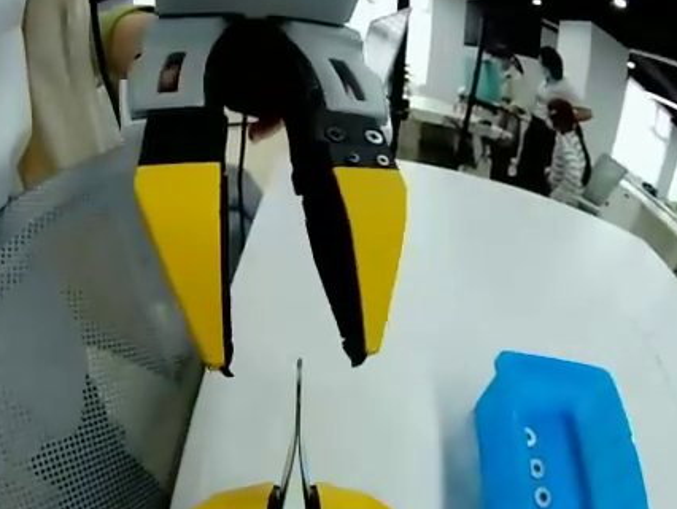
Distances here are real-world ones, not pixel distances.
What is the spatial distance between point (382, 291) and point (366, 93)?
6.8cm

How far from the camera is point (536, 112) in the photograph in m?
1.930

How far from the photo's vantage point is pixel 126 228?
202 mm

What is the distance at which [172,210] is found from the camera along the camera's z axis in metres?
0.066

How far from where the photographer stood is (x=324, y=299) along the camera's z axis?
29.5 cm

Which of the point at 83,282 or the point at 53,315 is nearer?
the point at 53,315

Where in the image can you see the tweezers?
[297, 438]

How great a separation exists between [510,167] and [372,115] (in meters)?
2.713

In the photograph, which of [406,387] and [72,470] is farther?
[406,387]

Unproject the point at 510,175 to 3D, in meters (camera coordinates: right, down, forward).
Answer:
(1.341, -0.664, 2.333)

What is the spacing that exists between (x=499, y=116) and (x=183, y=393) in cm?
238.5

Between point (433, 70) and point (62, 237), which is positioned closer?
point (62, 237)

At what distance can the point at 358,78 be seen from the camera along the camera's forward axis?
0.349 feet

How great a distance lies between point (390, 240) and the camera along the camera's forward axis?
85 mm

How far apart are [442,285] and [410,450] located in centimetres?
19.0

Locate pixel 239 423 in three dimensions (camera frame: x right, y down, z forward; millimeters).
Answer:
(-61, 105, 183)

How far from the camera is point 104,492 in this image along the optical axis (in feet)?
0.414

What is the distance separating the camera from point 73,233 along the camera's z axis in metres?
0.161
